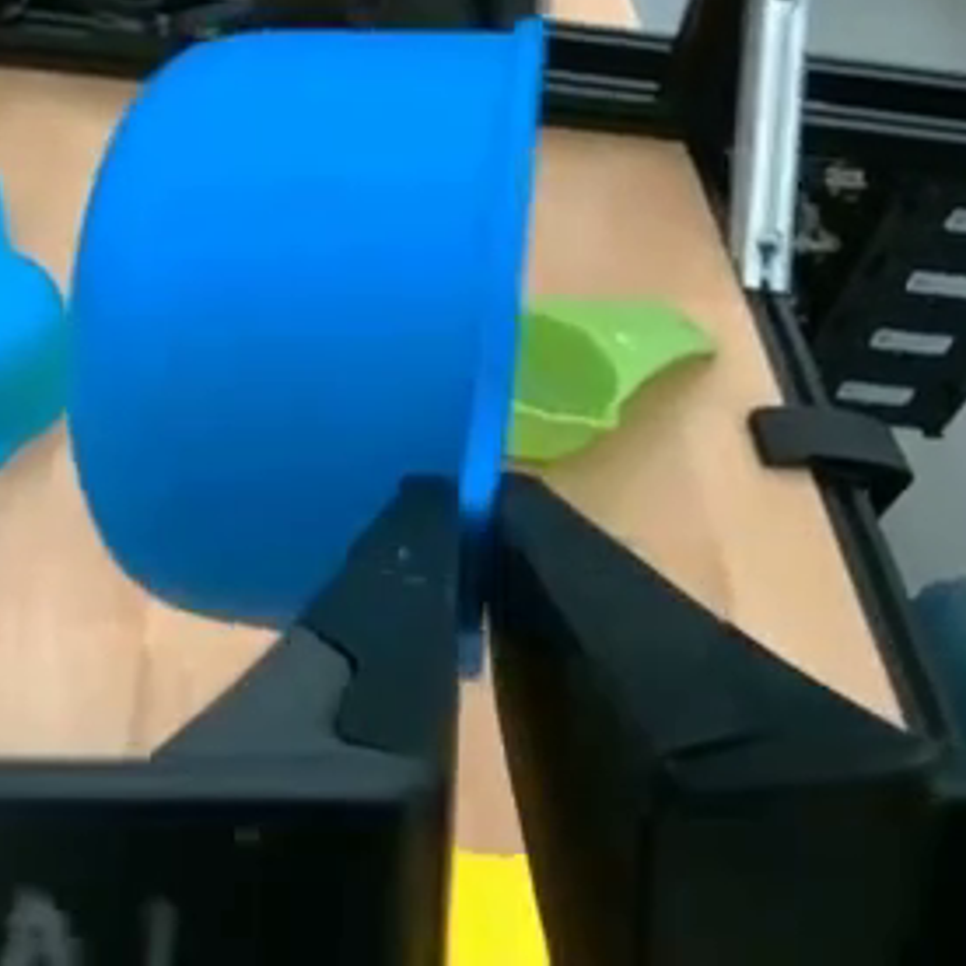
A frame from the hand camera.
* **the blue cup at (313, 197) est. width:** 5cm
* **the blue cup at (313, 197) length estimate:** 7cm
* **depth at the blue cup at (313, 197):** 12cm
